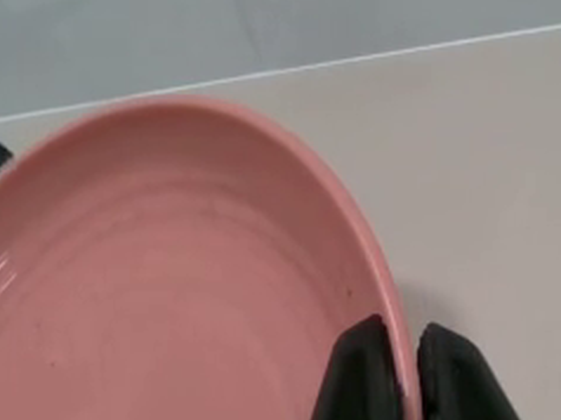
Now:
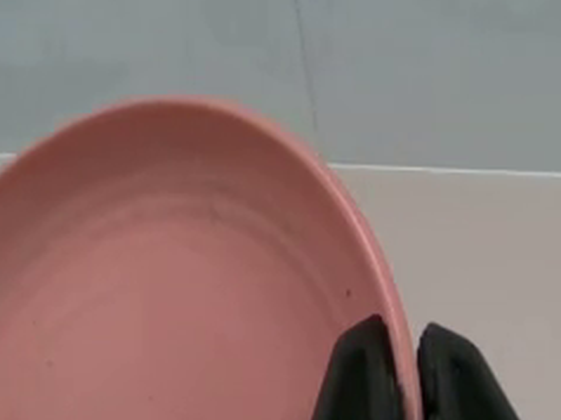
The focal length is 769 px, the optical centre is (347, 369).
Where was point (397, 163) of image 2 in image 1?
[343, 55]
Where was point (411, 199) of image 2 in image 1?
[360, 91]
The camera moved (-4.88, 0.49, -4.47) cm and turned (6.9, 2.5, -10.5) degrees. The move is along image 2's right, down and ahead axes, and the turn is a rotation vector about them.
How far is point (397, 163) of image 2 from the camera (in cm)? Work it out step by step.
Match in image 1: (343, 55)
Lens distortion: small
With the camera's turn undone = (343, 55) rotated by (-6.9, -2.5, 10.5) degrees = (357, 159)
Disparity in x = 357 − 397 = -40 px
Pixels from centre = 357 − 347 = 10 px
Depth = (focal length × move right − pixels from centre × move ahead) / disparity = (769 × (-4.88) − 10 × (-4.47)) / (-40) = (-3752.72 − (-44.7)) / (-40) = -3708.02 / (-40) = 92.7 cm
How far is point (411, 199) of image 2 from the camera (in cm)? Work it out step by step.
Match in image 1: (360, 91)
Lens distortion: small
With the camera's turn undone = (360, 91) rotated by (-6.9, -2.5, 10.5) degrees = (367, 195)
Disparity in x = 367 − 411 = -44 px
Pixels from centre = 367 − 347 = 20 px
Depth = (focal length × move right − pixels from centre × move ahead) / disparity = (769 × (-4.88) − 20 × (-4.47)) / (-44) = (-3752.72 − (-89.4)) / (-44) = -3663.32 / (-44) = 83.3 cm
